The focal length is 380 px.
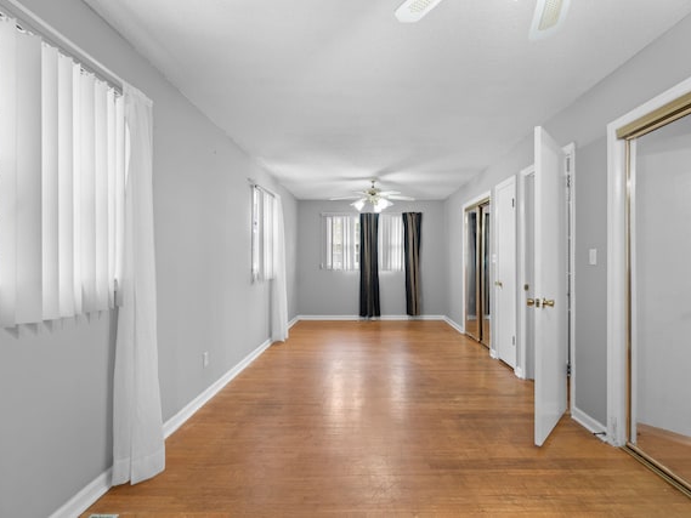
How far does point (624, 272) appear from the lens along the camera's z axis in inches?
92.5

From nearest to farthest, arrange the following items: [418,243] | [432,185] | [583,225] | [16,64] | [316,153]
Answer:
[16,64], [583,225], [316,153], [432,185], [418,243]

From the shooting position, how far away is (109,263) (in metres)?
2.01

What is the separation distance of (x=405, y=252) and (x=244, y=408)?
200 inches

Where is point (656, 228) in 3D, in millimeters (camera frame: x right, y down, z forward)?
(1861, -181, 2190)

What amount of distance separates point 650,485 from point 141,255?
3013 mm

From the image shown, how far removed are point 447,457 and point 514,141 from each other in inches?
122

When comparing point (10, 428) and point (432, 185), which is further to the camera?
point (432, 185)

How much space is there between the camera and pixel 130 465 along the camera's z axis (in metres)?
2.08

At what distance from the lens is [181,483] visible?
2.09 meters

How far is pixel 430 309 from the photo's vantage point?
7.61 metres

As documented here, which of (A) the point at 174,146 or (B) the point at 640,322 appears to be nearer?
(B) the point at 640,322

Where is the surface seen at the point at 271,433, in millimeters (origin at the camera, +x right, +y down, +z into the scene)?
(-508, 1213, 2660)

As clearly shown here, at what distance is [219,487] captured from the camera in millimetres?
2053

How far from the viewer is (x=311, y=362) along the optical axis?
14.8 feet

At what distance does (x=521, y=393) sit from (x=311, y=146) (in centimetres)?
320

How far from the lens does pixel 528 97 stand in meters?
2.81

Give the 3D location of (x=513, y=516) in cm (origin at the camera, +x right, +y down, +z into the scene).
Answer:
(79, 122, 176)

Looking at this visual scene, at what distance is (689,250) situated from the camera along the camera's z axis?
6.53 ft

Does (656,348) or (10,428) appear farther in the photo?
(656,348)

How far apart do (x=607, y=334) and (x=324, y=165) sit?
11.8 ft

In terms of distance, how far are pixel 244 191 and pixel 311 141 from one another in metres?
0.99

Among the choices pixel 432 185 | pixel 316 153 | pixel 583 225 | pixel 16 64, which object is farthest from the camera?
pixel 432 185
